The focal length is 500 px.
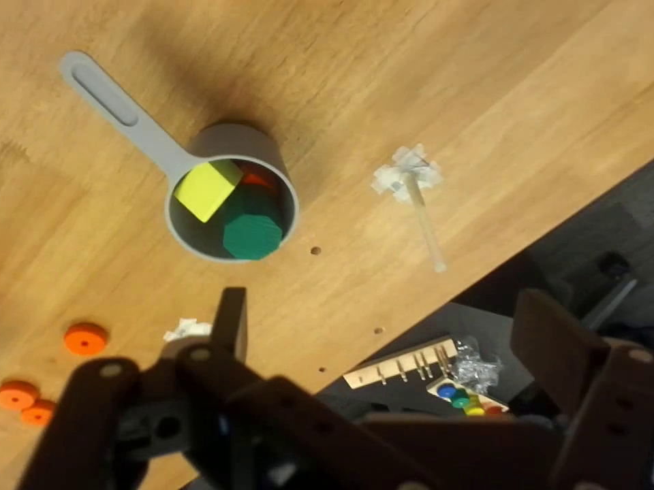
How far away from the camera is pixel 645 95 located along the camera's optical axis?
385 mm

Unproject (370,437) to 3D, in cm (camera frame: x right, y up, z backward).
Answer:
(0.7, -3.1, -8.1)

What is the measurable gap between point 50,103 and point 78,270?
0.492ft

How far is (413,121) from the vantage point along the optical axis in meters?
0.37

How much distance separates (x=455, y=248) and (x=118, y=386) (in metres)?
0.39

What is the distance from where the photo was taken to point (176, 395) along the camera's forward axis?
0.11 m

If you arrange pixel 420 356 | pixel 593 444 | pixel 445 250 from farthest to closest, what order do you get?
pixel 420 356, pixel 445 250, pixel 593 444

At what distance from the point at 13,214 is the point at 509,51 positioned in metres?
0.37

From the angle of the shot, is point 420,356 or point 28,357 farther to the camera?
point 420,356

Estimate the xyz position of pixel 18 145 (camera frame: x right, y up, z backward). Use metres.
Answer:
(-0.210, 0.068, -0.326)

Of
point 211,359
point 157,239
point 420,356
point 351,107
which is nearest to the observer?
point 211,359

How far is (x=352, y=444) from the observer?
79 millimetres

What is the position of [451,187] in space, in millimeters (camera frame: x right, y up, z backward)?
(99, 46, -412)

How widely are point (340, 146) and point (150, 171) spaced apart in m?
0.14

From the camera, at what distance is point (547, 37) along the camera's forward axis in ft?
1.12

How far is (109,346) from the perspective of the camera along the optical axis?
18.62 inches

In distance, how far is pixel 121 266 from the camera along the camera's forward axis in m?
0.41

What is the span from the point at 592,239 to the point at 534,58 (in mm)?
1313

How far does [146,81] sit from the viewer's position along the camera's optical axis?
314 mm

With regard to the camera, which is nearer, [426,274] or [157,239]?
[157,239]

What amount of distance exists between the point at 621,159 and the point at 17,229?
0.48 metres

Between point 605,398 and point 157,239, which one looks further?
point 157,239

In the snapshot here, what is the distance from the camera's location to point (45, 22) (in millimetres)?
281
